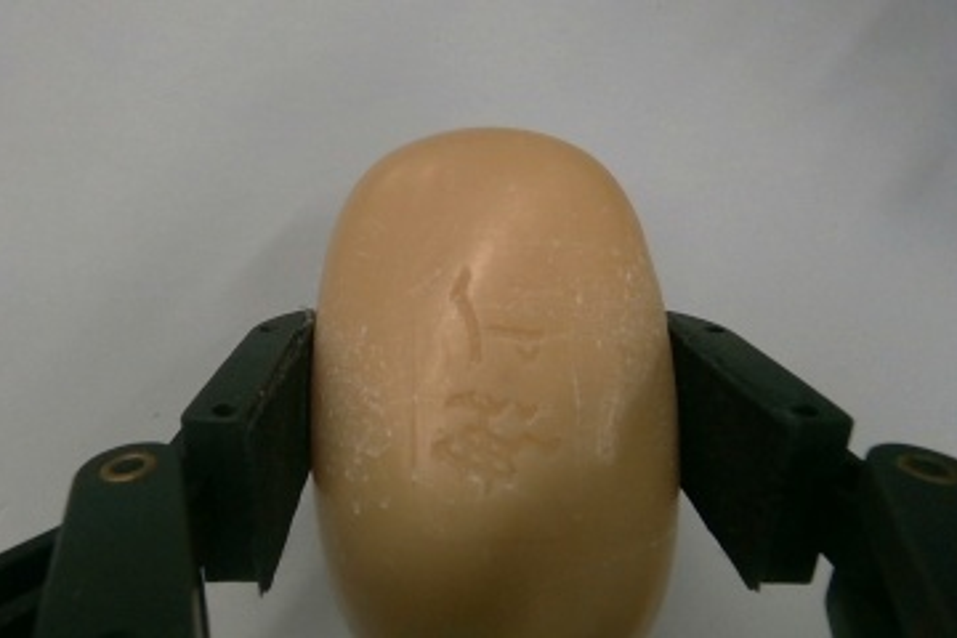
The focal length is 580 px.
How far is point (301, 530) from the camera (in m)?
0.113
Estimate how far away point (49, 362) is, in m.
0.141
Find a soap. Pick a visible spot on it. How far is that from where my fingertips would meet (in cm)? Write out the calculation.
Where the fingertips would meet: pixel (472, 357), depth ≈ 11.4 cm
Soap: pixel (495, 405), depth ≈ 7.4 cm
Forward = object depth - fingertip depth = 7.4 - 11.4 = -4.0 cm
Right of the fingertips ≈ 0.0 cm
Down from the fingertips ≈ 0.3 cm
Distance = sqrt(forward^2 + right^2 + down^2) = sqrt((-4.0)^2 + 0.0^2 + 0.3^2) = 4.0 cm
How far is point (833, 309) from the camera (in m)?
0.141
